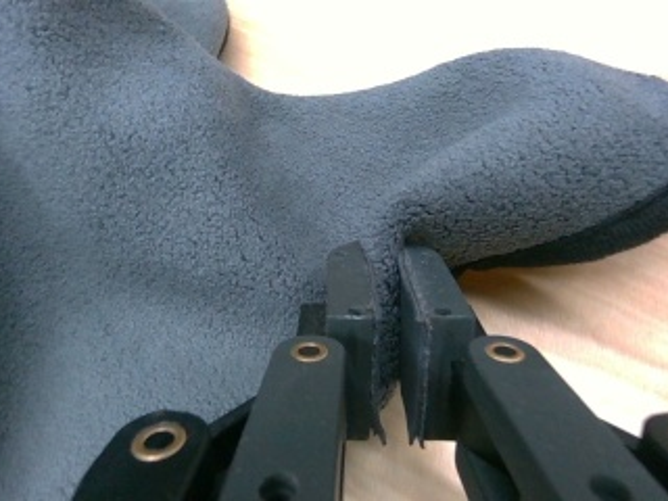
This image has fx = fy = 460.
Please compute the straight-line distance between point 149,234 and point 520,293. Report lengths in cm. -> ~10.1 cm.
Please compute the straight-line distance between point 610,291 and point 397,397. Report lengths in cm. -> ~6.7 cm.
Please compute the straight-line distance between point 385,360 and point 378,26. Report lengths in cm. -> ~15.5 cm.
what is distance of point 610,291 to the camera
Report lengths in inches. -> ~4.8 in.
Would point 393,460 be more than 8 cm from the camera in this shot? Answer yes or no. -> Yes.
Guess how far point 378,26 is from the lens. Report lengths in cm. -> ~19.2 cm.
